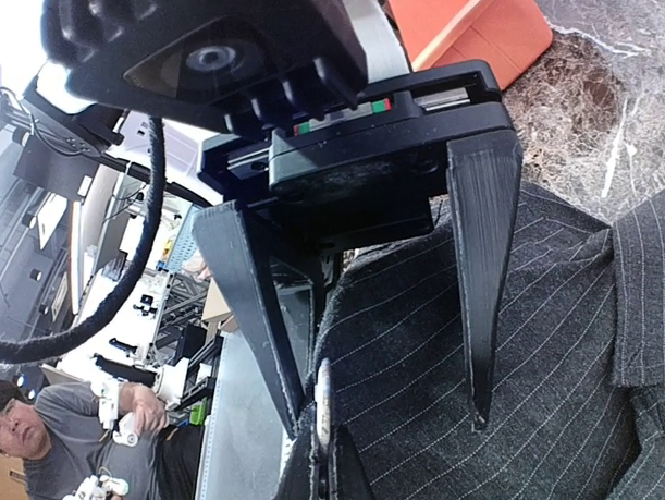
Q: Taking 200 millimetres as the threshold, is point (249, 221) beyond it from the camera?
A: no
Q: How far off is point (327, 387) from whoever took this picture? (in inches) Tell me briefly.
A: The distance between the lens and point (327, 387) is 3.8 inches.
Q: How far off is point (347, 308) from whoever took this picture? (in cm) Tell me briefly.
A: The distance between the lens and point (347, 308) is 14.1 centimetres.
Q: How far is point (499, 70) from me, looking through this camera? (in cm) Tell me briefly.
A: Point (499, 70) sits 30.6 centimetres from the camera.
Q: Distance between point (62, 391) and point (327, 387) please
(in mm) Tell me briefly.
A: As the crow flies, point (62, 391) to point (327, 387) is 1173 millimetres.
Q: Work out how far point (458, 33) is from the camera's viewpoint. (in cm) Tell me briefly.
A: Point (458, 33) sits 26.1 centimetres from the camera.
